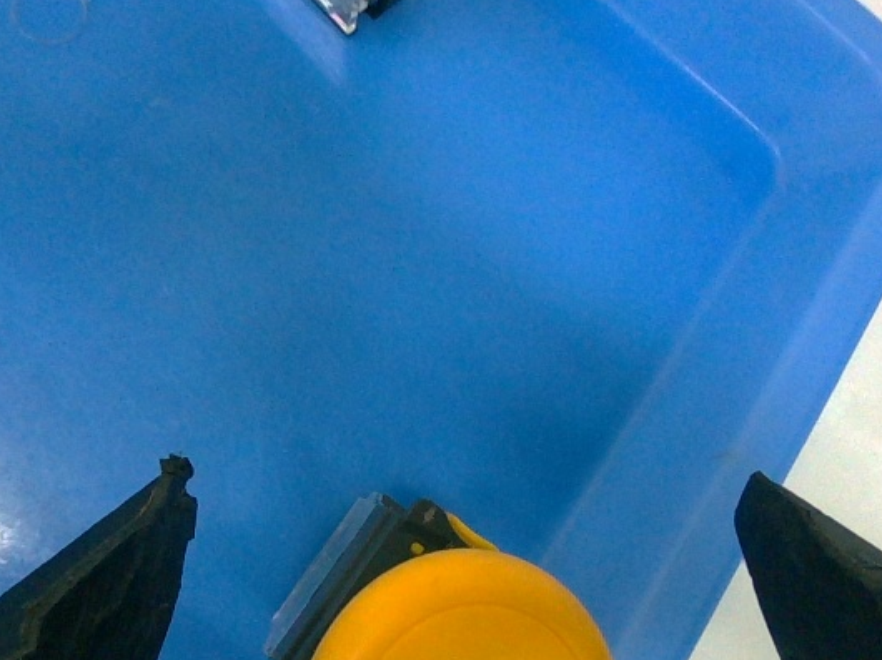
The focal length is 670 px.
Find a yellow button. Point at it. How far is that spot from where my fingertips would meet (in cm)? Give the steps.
Where the fingertips would meet: at (463, 495), depth ≈ 10.1 cm
Yellow button: at (466, 639), depth ≈ 7.3 cm
Ahead = object depth − fingertip depth = 7.3 − 10.1 = -2.8 cm
Right of the fingertips ≈ -0.2 cm
Down from the fingertips ≈ 1.0 cm
Total distance = √(ahead² + right² + down²) = √((-2.8)² + (-0.2)² + 1.0²) = 3.0 cm
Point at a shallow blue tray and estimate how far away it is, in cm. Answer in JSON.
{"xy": [533, 255], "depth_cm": 16.8}
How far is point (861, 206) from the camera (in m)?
0.16
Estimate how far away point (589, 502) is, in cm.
15.4
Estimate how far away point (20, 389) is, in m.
0.14
